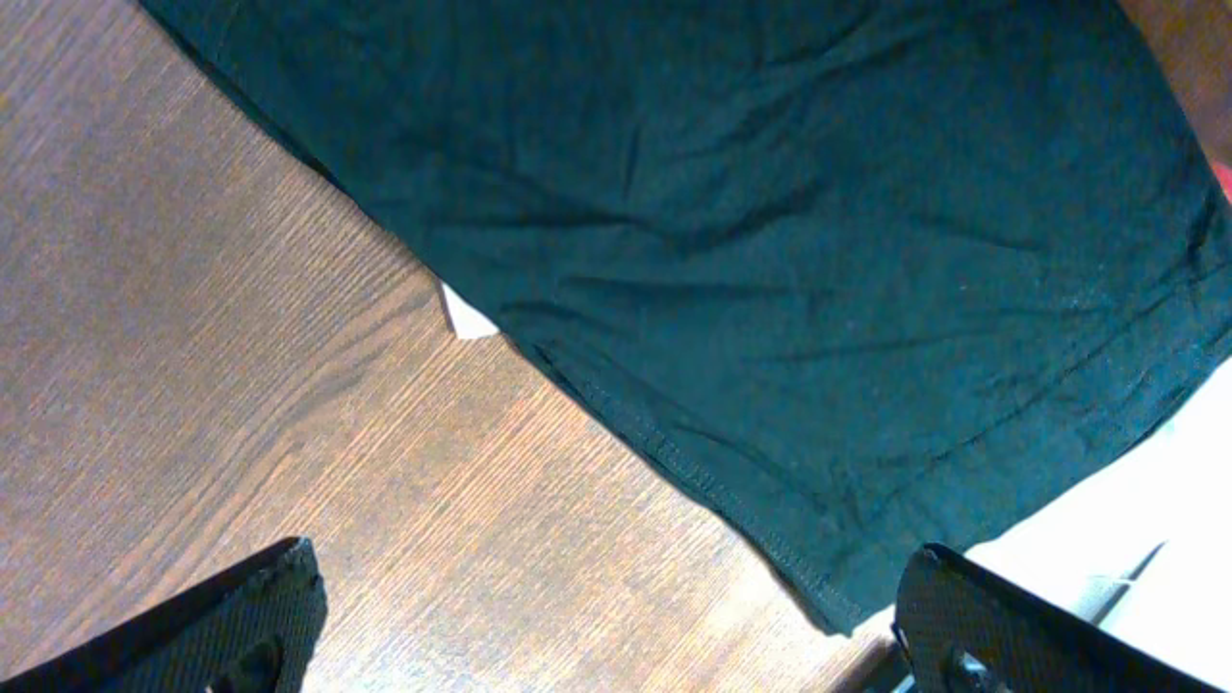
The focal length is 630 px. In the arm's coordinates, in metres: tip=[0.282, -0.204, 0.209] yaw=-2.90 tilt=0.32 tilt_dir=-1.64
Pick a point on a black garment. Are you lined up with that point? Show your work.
Black garment: pixel (832, 224)
Where the gripper would land: (568, 362)
Offset right in the picture ~ 0.129 m
Offset up in the picture ~ 0.068 m
Picture right, in the arm's axes = (cos(yaw), sin(yaw)) = (cos(-2.90), sin(-2.90)) = (-0.971, -0.239)
Picture up, in the arm's axes = (-sin(yaw), cos(yaw)) = (0.239, -0.971)
Move = offset right * picture right + offset up * picture up = 0.129 * (-0.971, -0.239) + 0.068 * (0.239, -0.971) = (-0.109, -0.097) m
New position = tip + move = (0.282, -0.204) + (-0.109, -0.097) = (0.173, -0.301) m
Distance to move = sqrt((-0.109)**2 + (-0.097)**2) = 0.146 m
Lined up (within 0.02 m)? 0.146 >= 0.02, so no
